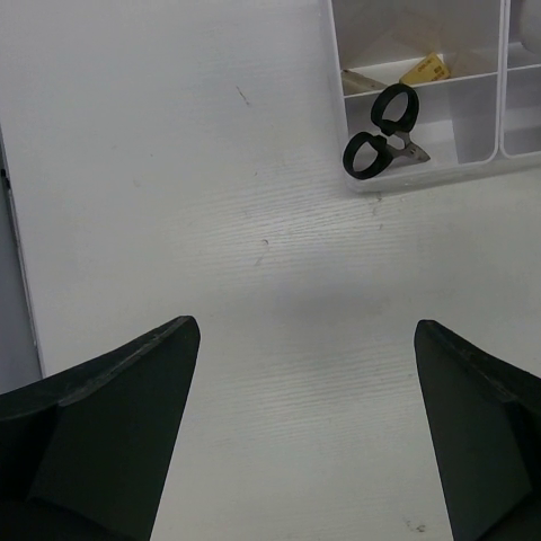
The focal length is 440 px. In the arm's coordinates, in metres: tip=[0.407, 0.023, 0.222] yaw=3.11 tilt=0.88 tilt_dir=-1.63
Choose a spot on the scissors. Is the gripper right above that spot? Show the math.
Scissors: pixel (398, 129)
Where the gripper would land: (307, 297)
Gap right in the image ≈ 0.054 m
Gap up in the image ≈ 0.107 m
Image right, in the arm's axes = (cos(yaw), sin(yaw)) = (cos(3.11), sin(3.11)) = (-1.000, 0.032)
Image up, in the arm's axes = (-sin(yaw), cos(yaw)) = (-0.032, -1.000)
Move = gap right · image right + gap up · image up = 0.054 · (-1.000, 0.032) + 0.107 · (-0.032, -1.000) = (-0.057, -0.105) m
Goal = tip + move = (0.407, 0.023) + (-0.057, -0.105) = (0.350, -0.082) m
Distance to move = √((-0.057)² + (-0.105)²) = 0.119 m
Lined up (within 0.02 m)? 0.119 ≥ 0.02, so no
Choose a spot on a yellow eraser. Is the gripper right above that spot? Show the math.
Yellow eraser: pixel (431, 70)
Where the gripper would land: (307, 297)
Gap right in the image ≈ 0.091 m
Gap up in the image ≈ 0.172 m
Image right, in the arm's axes = (cos(yaw), sin(yaw)) = (cos(3.11), sin(3.11)) = (-1.000, 0.032)
Image up, in the arm's axes = (-sin(yaw), cos(yaw)) = (-0.032, -1.000)
Move = gap right · image right + gap up · image up = 0.091 · (-1.000, 0.032) + 0.172 · (-0.032, -1.000) = (-0.097, -0.169) m
Goal = tip + move = (0.407, 0.023) + (-0.097, -0.169) = (0.310, -0.146) m
Distance to move = √((-0.097)² + (-0.169)²) = 0.195 m
Lined up (within 0.02 m)? 0.195 ≥ 0.02, so no
